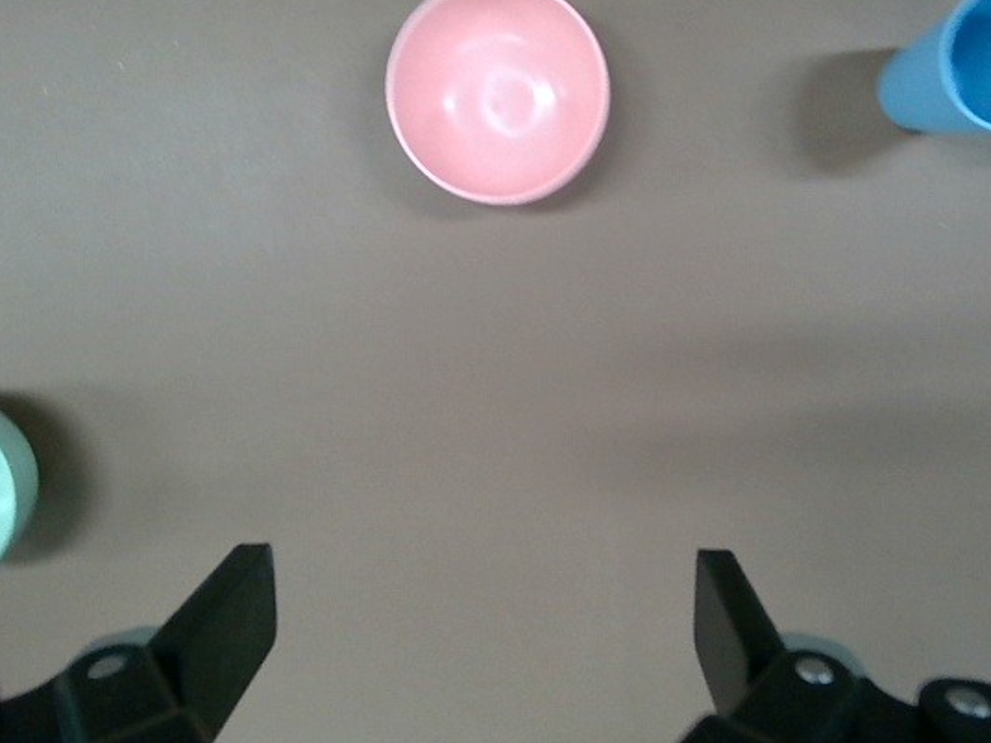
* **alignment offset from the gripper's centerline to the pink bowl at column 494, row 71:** left by 0.016 m, up by 0.178 m
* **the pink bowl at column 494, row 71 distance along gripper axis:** 0.339 m
